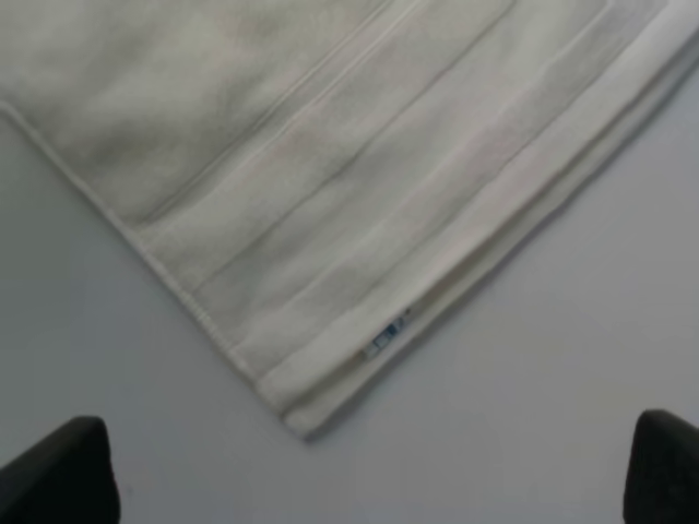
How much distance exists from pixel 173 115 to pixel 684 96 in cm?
22.7

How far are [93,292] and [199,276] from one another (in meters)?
0.047

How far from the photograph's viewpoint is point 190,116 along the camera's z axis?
294 millimetres

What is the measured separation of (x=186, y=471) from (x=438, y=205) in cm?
16.0

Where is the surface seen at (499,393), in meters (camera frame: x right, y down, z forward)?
(0.065, 0.058, 0.296)

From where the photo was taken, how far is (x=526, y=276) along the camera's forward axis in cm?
29.7

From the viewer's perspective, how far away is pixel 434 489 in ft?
0.963

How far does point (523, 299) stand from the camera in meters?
0.297

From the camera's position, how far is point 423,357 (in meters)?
0.295

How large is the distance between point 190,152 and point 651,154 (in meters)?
0.205

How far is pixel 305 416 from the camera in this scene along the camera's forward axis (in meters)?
0.289

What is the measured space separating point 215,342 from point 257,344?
19 mm

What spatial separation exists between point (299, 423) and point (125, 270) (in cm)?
10.2

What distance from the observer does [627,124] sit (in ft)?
0.979

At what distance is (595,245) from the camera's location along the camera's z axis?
298mm

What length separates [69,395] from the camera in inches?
11.50

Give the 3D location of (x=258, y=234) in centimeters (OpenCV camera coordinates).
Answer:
(-4.1, -1.3, 29.2)

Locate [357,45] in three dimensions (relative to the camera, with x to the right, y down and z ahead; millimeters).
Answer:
(3, -97, 297)
